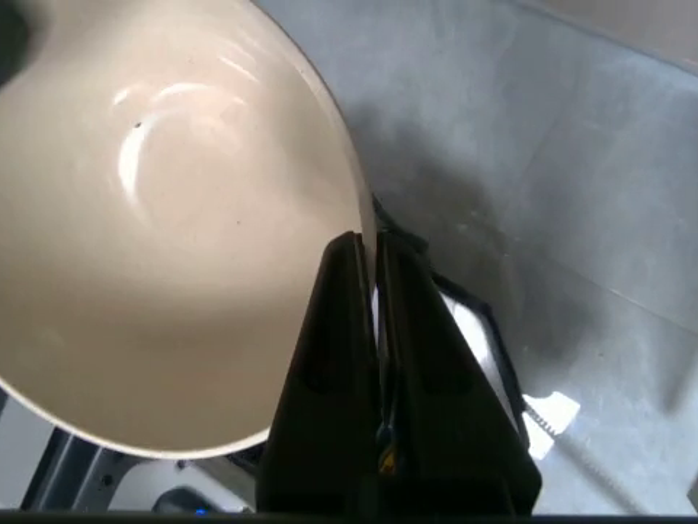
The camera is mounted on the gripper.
Which one is closer to the lens, the spot at pixel (394, 42) or the spot at pixel (189, 128), in this image?

The spot at pixel (189, 128).

How far away does the grey floor @ (598, 189) sit from the point where this was shot, in metres?

0.619 meters.

Of the two, the spot at pixel (634, 396) and the spot at pixel (163, 216), which is closest to the camera?

The spot at pixel (163, 216).

Could you work out the distance between the spot at pixel (163, 216) and the grey floor @ (598, 189), in metres?

0.593 meters.

